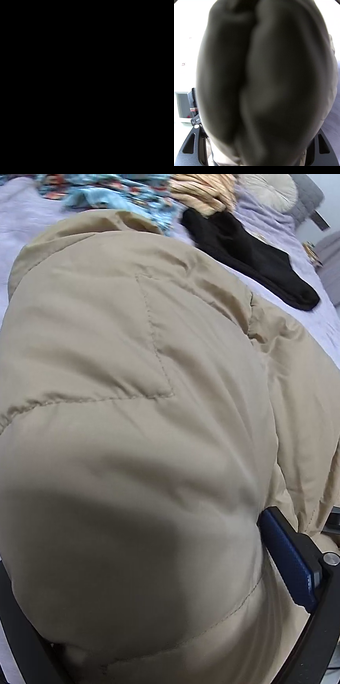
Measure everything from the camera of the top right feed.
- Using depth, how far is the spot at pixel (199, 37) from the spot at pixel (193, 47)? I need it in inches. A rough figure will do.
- 10 inches.
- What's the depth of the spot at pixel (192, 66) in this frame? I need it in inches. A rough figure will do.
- 48 inches.
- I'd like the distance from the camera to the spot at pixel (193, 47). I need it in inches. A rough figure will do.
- 47 inches.
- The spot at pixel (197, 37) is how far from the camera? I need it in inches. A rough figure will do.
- 47 inches.
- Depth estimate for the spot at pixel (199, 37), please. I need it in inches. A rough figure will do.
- 47 inches.
